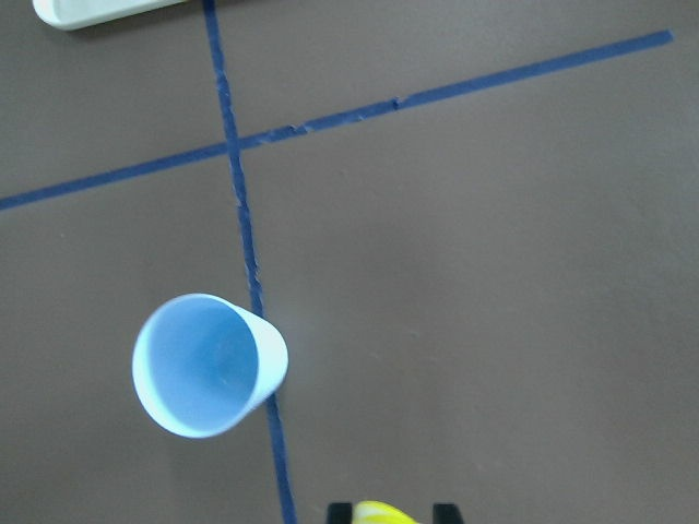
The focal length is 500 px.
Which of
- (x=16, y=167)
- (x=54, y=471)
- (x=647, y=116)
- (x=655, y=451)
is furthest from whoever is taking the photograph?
(x=16, y=167)

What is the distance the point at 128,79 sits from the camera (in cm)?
41.1

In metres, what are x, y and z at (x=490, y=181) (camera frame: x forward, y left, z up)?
(0.351, -0.097, 0.055)

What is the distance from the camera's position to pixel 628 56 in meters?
0.348

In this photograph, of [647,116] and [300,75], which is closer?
[647,116]

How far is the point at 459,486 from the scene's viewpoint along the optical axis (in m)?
0.326

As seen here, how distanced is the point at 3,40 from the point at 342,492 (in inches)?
18.44

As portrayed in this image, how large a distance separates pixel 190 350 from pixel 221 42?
9.60 inches

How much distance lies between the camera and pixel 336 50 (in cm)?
38.5

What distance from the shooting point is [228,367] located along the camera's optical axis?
0.360 meters

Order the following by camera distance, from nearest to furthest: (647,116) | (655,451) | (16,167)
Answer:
1. (655,451)
2. (647,116)
3. (16,167)

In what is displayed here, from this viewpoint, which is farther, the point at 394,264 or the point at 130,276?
the point at 130,276

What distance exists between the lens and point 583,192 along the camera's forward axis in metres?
0.340

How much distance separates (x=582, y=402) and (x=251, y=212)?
26.1cm

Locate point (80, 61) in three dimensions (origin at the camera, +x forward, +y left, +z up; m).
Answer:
(0.422, 0.226, 0.166)

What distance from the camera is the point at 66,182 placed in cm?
40.7

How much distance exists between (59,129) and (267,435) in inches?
11.81

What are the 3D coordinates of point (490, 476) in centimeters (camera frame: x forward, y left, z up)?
(32.4, -9.0, -13.9)

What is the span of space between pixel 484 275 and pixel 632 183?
0.377ft

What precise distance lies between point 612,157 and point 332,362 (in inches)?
9.27

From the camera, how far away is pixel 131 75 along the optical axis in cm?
41.1

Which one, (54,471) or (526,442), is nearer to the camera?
(526,442)

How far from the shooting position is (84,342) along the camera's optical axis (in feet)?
1.262
